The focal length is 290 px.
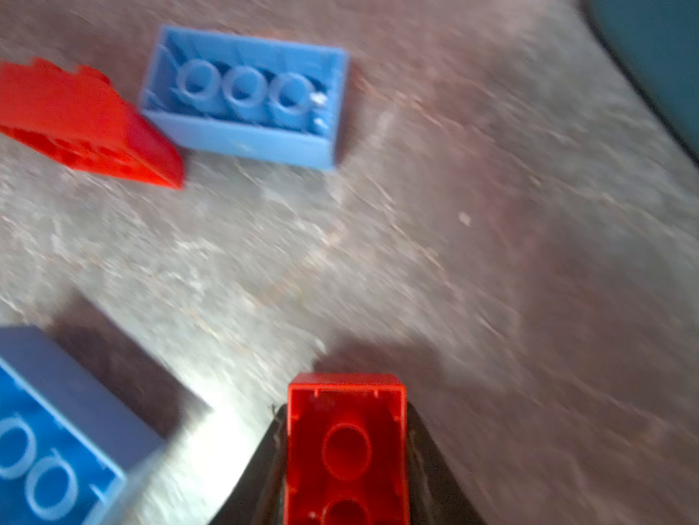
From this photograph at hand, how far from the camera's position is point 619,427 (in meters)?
0.102

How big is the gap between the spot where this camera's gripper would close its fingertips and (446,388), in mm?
39

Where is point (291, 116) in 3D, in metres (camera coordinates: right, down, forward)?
(-0.019, -0.044, 0.093)

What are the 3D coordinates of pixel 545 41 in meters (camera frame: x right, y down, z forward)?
(0.080, -0.085, 0.122)

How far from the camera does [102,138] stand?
0.269ft

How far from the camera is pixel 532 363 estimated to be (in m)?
0.105

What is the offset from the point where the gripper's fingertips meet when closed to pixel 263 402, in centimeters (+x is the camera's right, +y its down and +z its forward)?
(-2.6, -0.3, 0.7)

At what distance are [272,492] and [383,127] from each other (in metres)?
0.115

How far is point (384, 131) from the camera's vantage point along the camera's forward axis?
0.116 m

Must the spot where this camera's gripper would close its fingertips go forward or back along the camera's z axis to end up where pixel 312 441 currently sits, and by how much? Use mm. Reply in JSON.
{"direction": "back", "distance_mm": 17}

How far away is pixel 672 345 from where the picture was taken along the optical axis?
10.6 centimetres

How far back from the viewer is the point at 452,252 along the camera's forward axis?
0.360 feet

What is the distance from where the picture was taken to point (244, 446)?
0.329 feet

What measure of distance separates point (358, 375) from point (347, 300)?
0.081 ft

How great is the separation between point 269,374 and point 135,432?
43mm

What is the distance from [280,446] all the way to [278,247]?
60 millimetres

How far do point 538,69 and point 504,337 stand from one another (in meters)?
0.101

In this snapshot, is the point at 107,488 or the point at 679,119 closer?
the point at 107,488

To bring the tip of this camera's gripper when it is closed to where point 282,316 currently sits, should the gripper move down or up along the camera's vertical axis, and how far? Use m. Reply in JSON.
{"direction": "up", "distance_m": 0.030}

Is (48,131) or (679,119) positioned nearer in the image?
(48,131)

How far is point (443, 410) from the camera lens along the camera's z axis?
0.103 metres

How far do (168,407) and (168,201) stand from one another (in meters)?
0.071

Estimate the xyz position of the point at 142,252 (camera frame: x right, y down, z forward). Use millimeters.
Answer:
(-79, -4, 109)

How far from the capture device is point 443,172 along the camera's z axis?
11.4 cm
